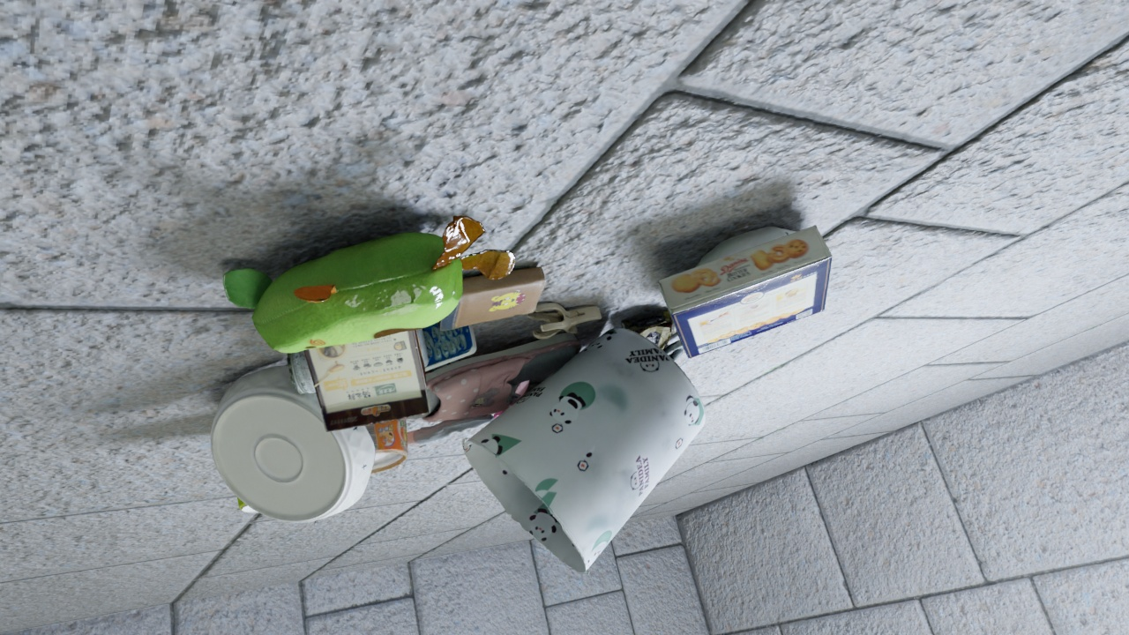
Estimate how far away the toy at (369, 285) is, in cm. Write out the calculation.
Edges: (253, 322), (514, 257)
Physical span ≈ 24.0 cm
Span in the image = √((514 − 253)² + (322 − 257)²) = 269 px
Focal length ≈ 810 px
Distance from the camera = focal length × physical span ÷ span in the image = 810 × 24.0 ÷ 269 = 72.3 cm
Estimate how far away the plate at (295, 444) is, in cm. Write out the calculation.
Edges: (222, 398), (355, 502)
Physical span ≈ 20.2 cm
Span in the image = √((355 − 222)² + (502 − 398)²) = 169 px
Distance from the camera = focal length × physical span ÷ span in the image = 810 × 20.2 ÷ 169 = 96.8 cm
